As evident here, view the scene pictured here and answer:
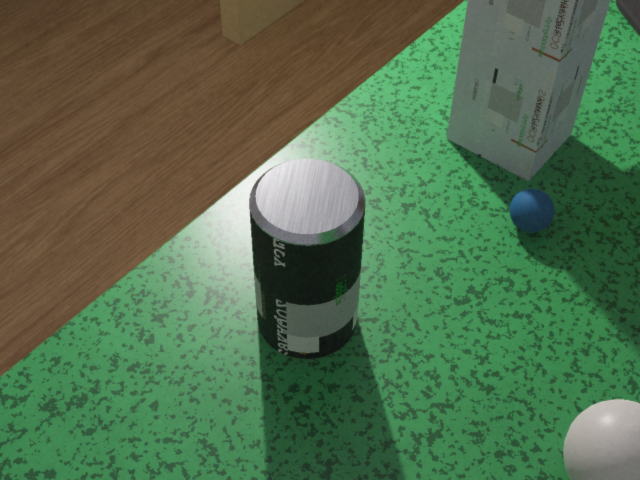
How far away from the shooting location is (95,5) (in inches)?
87.17

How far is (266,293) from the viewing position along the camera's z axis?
55.9 centimetres

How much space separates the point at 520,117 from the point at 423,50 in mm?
164

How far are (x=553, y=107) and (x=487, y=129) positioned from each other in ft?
0.18

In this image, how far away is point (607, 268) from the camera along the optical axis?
650mm

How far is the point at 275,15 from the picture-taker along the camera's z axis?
2.17 metres

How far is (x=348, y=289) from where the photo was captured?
21.92 inches

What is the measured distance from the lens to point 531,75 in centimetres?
63.8

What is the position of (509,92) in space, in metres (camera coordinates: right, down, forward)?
(0.134, -0.104, 0.661)

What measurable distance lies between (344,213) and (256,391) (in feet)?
0.46

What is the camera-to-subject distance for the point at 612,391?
0.59 meters

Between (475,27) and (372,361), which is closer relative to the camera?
(372,361)

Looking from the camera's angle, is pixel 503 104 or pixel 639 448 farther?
pixel 503 104

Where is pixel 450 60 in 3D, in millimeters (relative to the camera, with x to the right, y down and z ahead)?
(111, -153, 795)

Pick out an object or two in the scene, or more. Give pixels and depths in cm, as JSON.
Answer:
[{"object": "can", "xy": [307, 256], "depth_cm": 51.5}]

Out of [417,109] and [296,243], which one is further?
[417,109]

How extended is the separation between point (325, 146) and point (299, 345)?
0.20 m

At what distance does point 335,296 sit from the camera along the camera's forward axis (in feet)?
1.81
